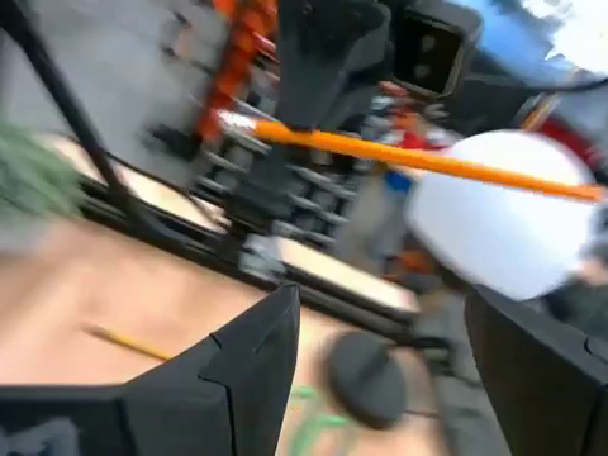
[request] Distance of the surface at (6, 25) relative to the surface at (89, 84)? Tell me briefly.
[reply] Just about 2847 millimeters.
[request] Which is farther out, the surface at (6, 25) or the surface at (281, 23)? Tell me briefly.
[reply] The surface at (6, 25), I'd say.
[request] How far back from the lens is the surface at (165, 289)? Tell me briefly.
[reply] Somewhere near 564 millimeters.
